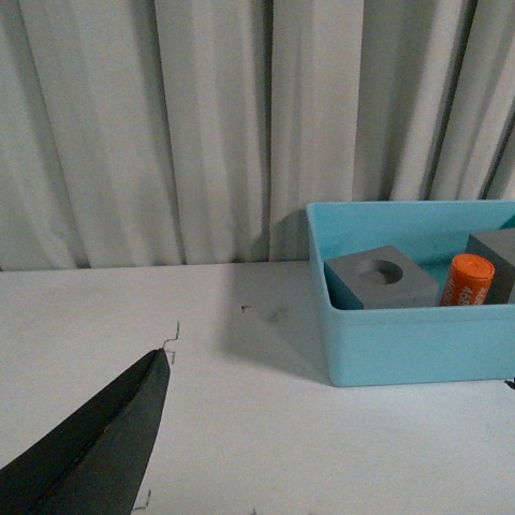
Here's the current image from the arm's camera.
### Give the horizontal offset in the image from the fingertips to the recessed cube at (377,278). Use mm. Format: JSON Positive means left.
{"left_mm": -82}

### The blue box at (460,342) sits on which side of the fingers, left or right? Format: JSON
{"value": "right"}

